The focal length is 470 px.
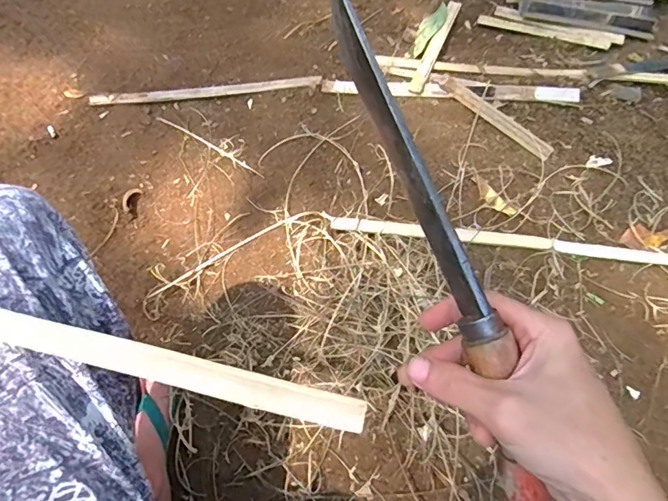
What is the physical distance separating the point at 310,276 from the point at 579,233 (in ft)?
1.612

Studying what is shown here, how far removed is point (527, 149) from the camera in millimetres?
887

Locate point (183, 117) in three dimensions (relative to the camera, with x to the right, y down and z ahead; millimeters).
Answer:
(-307, -270, 960)

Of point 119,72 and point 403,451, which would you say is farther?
point 119,72

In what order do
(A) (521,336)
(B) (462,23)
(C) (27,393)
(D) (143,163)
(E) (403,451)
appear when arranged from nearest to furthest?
(A) (521,336), (C) (27,393), (E) (403,451), (D) (143,163), (B) (462,23)

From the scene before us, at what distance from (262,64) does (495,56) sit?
0.486 metres

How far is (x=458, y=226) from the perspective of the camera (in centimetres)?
85.1

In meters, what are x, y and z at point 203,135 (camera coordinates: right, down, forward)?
(-0.262, -0.230, 0.945)

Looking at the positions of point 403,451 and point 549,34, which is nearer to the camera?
point 403,451

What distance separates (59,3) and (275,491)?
45.58 inches

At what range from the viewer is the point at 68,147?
36.58 inches

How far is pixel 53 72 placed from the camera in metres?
1.015

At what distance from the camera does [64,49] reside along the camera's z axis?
104.1 cm

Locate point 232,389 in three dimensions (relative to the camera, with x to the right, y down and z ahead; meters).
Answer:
(-0.060, 0.082, 0.277)

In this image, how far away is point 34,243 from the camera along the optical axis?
0.398 metres

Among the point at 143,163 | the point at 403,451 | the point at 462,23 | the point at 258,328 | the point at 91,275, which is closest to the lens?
the point at 91,275

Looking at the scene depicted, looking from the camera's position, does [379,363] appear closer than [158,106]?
Yes

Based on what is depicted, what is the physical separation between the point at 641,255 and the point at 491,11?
57.4 cm

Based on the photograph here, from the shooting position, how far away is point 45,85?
1001 millimetres

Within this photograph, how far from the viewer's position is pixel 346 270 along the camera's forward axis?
0.809 meters

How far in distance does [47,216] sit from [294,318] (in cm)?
43.2

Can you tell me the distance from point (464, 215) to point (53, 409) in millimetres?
686

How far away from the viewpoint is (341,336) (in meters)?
0.760
